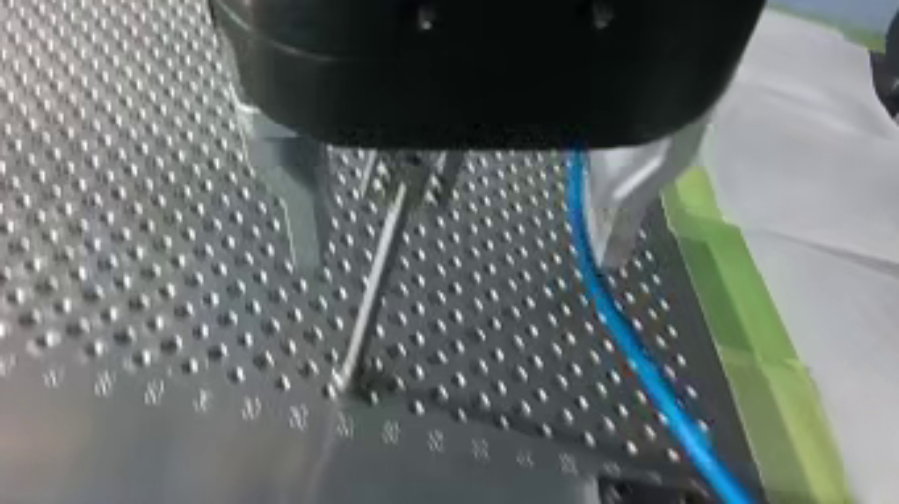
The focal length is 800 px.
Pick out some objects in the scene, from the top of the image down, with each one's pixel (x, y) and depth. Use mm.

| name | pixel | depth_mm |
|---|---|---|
| green tape | [871, 40] | 906 |
| silver metal rod | [391, 233] | 304 |
| green tape | [792, 444] | 390 |

